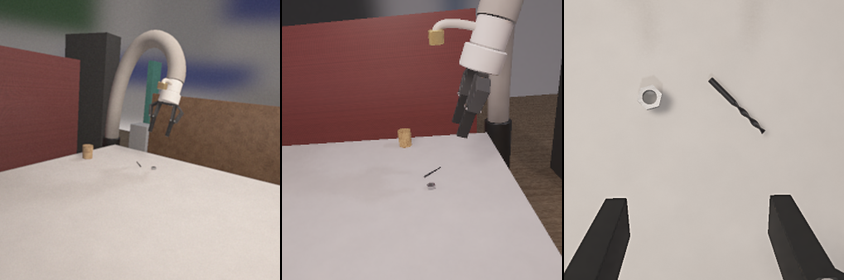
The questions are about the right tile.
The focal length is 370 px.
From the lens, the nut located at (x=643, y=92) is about 27 cm away.
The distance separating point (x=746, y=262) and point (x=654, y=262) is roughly 7 cm.
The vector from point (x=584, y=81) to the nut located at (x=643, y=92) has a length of 5 cm.
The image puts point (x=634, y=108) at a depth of 27 cm.
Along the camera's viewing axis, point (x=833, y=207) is 29 cm out.
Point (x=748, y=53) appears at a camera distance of 28 cm.
